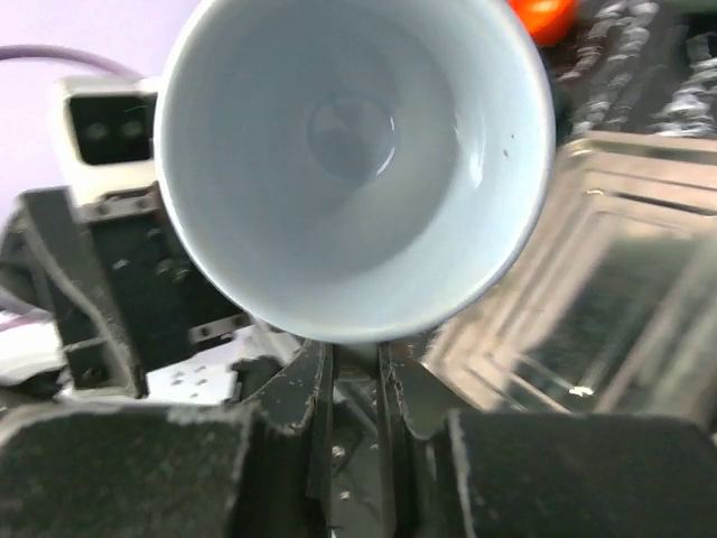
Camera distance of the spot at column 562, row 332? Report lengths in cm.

about 43.1 cm

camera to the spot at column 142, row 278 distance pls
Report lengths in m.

about 0.235 m

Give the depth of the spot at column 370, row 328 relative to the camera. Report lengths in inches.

about 4.1 in

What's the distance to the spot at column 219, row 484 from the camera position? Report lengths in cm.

about 3.3 cm

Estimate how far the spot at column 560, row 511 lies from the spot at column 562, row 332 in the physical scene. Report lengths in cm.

about 44.4 cm

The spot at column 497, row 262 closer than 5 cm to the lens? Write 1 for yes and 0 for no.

0

